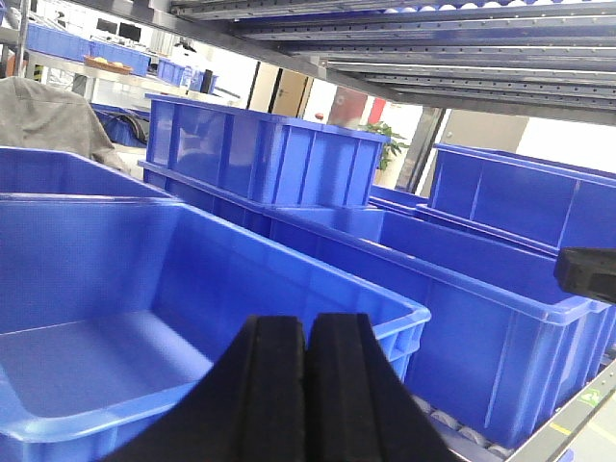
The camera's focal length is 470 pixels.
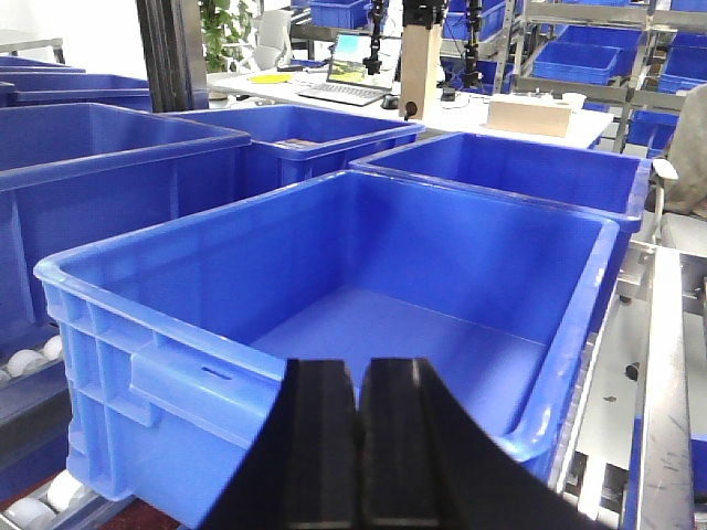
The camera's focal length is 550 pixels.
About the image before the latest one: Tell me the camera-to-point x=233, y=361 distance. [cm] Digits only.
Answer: 9.3
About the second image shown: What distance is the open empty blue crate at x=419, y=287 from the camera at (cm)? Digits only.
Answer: 66.7
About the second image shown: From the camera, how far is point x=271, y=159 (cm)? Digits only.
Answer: 76.8
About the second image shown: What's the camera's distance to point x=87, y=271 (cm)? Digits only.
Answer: 35.9
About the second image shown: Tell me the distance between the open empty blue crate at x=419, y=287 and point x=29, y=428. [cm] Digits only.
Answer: 44.6
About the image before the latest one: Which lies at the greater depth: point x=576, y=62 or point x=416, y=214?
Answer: point x=416, y=214
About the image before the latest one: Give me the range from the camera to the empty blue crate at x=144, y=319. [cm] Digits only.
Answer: 62.7
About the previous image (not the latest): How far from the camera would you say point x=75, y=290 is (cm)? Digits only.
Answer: 57.5
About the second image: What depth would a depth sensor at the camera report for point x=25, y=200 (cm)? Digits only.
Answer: 50.1
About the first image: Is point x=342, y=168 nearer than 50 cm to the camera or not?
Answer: no
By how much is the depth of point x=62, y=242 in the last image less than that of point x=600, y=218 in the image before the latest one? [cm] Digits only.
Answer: 32.6
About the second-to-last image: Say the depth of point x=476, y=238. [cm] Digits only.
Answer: 86.3
